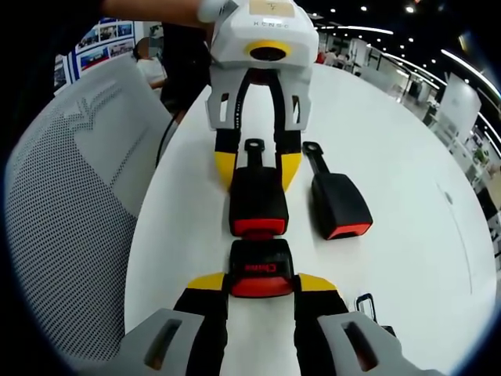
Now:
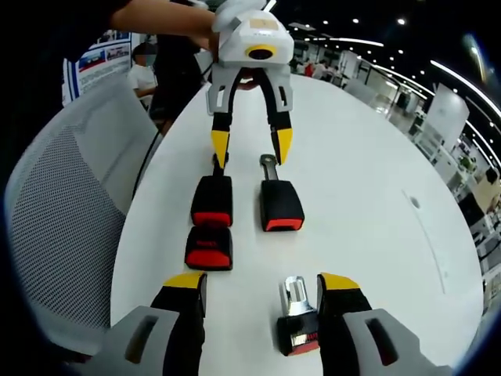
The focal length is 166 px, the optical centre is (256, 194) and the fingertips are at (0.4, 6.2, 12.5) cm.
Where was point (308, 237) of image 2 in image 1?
[370, 242]
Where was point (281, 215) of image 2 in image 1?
[349, 219]
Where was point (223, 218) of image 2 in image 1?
[274, 226]
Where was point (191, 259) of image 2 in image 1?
[239, 289]
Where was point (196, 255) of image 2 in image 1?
[249, 284]
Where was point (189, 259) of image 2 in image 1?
[240, 288]
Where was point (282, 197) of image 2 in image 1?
[344, 195]
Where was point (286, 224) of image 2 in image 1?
[352, 230]
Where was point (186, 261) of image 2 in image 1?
[234, 290]
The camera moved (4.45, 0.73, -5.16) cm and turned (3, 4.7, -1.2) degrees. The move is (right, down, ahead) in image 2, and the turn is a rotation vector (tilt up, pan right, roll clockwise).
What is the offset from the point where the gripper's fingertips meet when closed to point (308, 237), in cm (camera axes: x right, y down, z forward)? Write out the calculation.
Match in image 1: (370, 242)
Lens distortion: too large to triangulate
Estimated depth ≈ 20.9 cm
Right of the camera ≈ 6.9 cm
Down from the camera ≈ 5.8 cm
Offset = (right, down, depth) − fingertips = (6.9, 5.8, 20.9) − (0.4, 6.2, 12.5) = (6.5, -0.4, 8.4) cm
Between the fingers? no
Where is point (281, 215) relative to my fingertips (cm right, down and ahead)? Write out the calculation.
Match in image 1: (349, 219)
Lens distortion: too large to triangulate
Estimated depth ≈ 19.1 cm
Right of the camera = (x − centre x) × depth / focal length = (281 − 256) × 19.1 / 166 = 2.9 cm
Down from the camera = (y − centre y) × depth / focal length = (215 − 194) × 19.1 / 166 = 2.4 cm
Offset = (right, down, depth) − fingertips = (2.9, 2.4, 19.1) − (0.4, 6.2, 12.5) = (2.5, -3.8, 6.6) cm
Between the fingers? no
